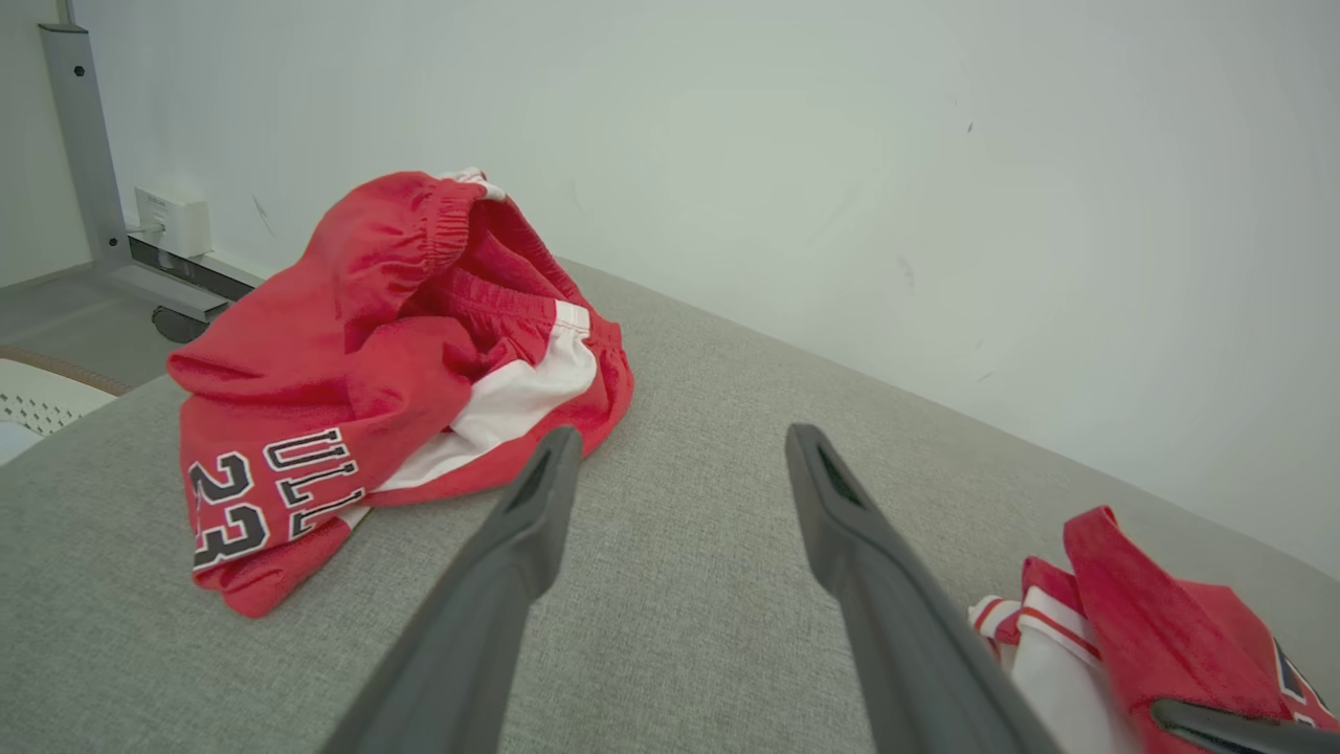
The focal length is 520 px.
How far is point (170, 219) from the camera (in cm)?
73.1
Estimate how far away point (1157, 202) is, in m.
0.538
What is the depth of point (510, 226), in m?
0.268
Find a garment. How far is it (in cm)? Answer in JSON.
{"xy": [383, 378], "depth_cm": 18.6}
